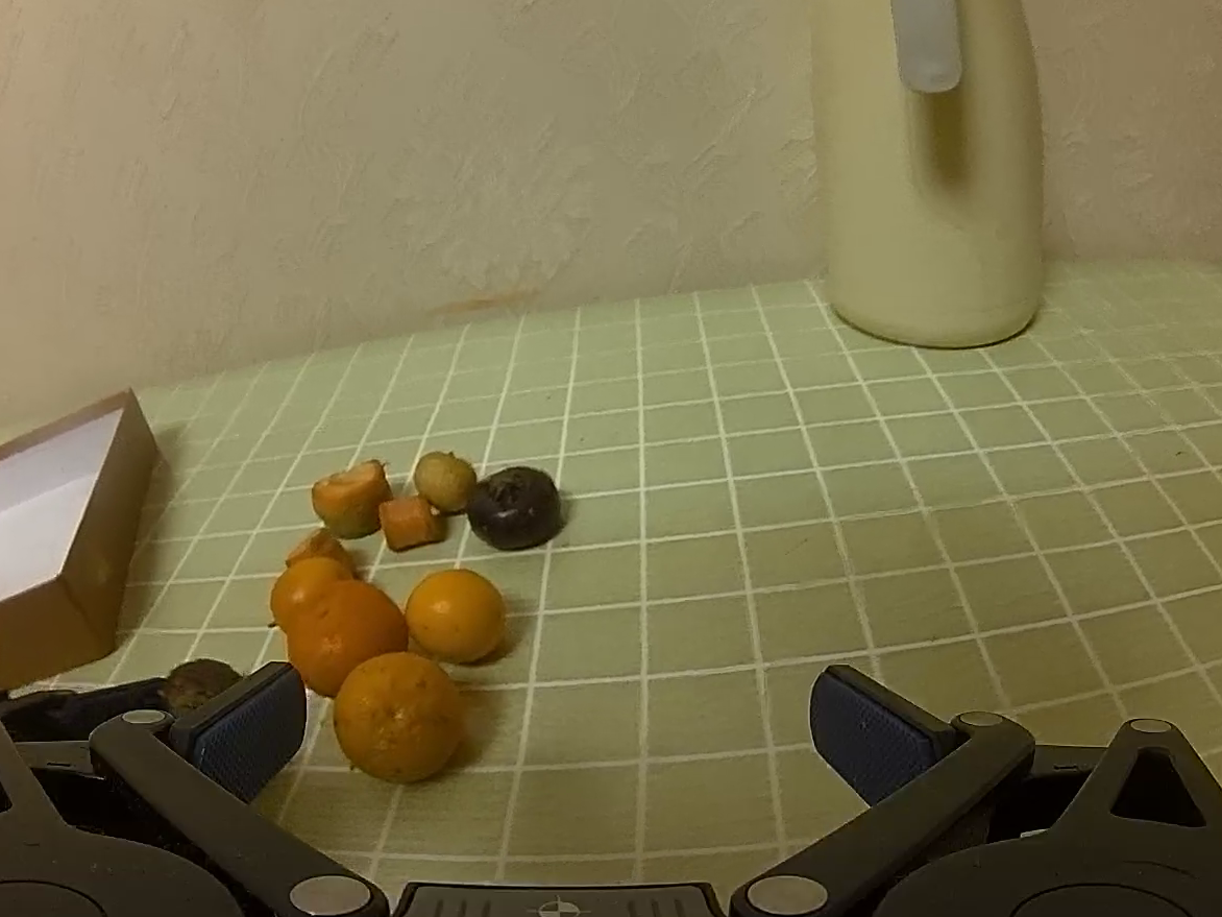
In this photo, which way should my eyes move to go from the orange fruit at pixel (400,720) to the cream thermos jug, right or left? right
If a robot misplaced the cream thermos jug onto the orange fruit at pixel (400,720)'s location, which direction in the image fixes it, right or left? right
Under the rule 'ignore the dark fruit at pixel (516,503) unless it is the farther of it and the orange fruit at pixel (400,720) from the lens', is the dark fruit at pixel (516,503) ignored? no
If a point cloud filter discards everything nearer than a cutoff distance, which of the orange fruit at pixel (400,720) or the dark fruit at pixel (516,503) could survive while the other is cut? the dark fruit
